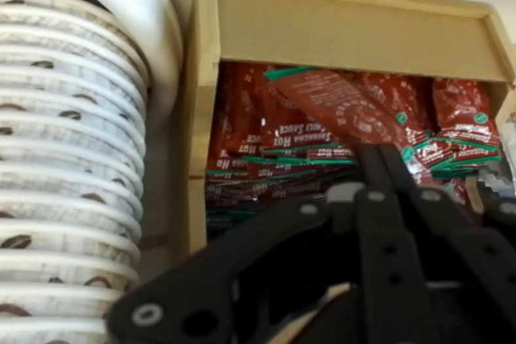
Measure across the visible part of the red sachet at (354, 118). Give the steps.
Actual size ≈ 2.3 cm
Opposite edges: (339, 138), (370, 98)
Size in the image = √((370 - 339)² + (138 - 98)²) = 51 px
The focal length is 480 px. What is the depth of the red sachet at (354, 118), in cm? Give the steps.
Depth = focal length × actual size / size in the image = 480 × 2.3 / 51 = 21.6 cm
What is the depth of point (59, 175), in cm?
15.6
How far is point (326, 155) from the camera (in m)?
0.219
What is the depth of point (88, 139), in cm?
17.1
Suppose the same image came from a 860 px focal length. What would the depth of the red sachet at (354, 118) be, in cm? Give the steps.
Depth = focal length × actual size / size in the image = 860 × 2.3 / 51 = 38.8 cm
